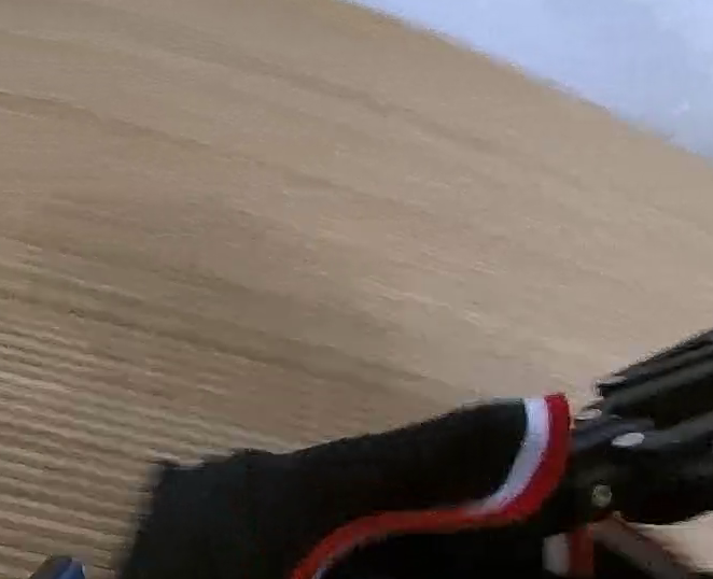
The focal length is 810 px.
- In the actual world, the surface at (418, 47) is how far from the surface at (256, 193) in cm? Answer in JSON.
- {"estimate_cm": 36.1}
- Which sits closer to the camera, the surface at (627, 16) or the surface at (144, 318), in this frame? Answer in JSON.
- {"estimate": "surface at (144, 318)"}
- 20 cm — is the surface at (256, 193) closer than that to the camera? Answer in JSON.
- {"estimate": false}
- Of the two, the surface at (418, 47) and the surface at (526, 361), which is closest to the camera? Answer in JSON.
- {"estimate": "surface at (526, 361)"}
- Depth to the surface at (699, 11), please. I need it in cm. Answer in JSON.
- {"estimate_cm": 75.8}
